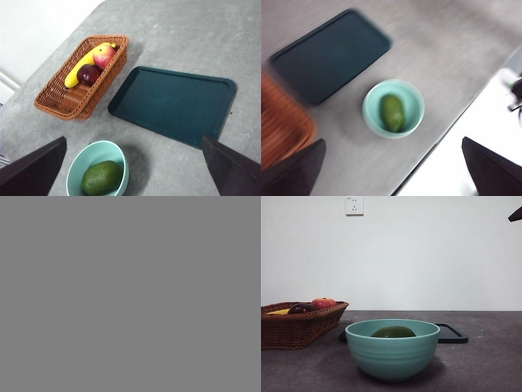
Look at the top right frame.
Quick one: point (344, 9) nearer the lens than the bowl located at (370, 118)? no
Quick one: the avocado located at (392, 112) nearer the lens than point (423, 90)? yes
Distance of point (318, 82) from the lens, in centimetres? 42.8 centimetres
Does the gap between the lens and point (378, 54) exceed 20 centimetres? yes
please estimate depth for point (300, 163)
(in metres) 0.094 metres
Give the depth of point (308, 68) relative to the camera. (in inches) 17.2 inches
